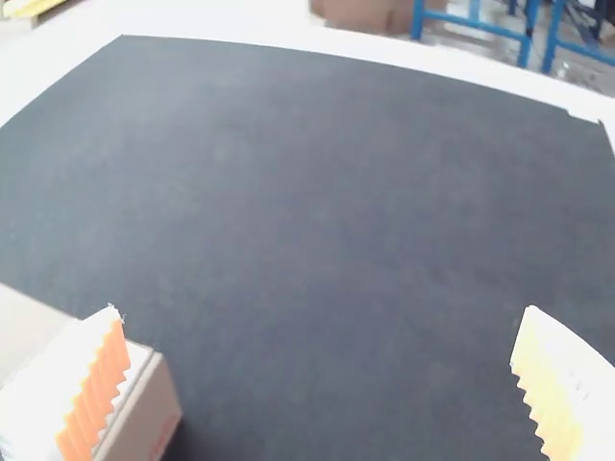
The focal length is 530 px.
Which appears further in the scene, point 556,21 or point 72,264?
point 556,21

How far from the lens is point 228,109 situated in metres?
0.753

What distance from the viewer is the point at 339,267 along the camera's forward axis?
0.528 meters

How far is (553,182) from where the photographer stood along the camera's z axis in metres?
0.662

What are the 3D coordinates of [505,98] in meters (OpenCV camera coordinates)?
(0.335, -0.253, 0.845)

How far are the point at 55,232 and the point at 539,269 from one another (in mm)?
548

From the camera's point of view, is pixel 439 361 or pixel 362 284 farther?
pixel 362 284

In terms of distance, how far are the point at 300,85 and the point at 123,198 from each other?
0.362 m

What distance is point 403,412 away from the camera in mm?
408

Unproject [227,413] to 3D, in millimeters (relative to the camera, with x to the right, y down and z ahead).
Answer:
(-70, 138, 401)

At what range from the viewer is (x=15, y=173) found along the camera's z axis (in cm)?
62.9

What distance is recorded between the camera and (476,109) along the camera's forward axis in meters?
0.800

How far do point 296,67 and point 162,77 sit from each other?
0.233 metres

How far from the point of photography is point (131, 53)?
0.937 metres

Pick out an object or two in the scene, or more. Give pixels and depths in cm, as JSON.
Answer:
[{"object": "box", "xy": [144, 412], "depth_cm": 32.6}]

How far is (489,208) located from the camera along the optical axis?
0.609 m

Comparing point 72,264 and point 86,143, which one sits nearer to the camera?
point 72,264

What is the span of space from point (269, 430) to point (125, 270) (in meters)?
0.229
